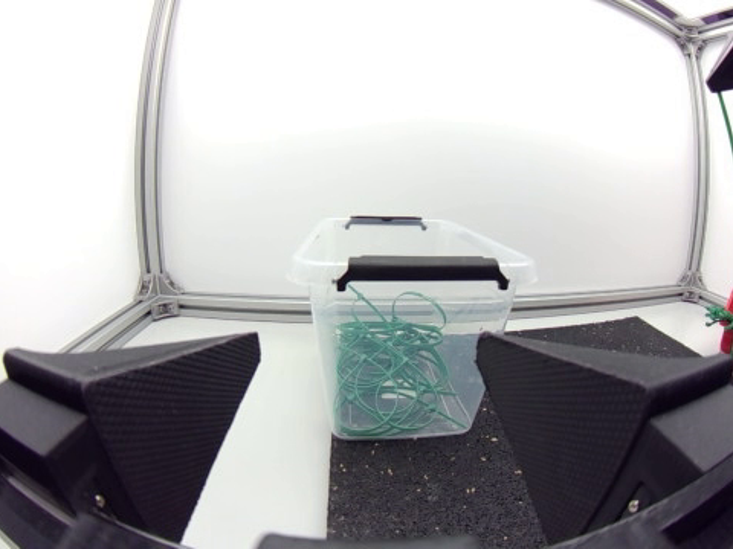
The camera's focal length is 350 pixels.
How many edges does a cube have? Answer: Twelve edges
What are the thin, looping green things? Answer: Green cable ties
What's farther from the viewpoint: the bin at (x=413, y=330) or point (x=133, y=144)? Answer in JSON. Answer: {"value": "point (x=133, y=144)"}
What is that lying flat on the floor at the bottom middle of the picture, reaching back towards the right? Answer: It is a dark speckled mat.
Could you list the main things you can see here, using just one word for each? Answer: Container, ties, mat, gripper, frame, walls
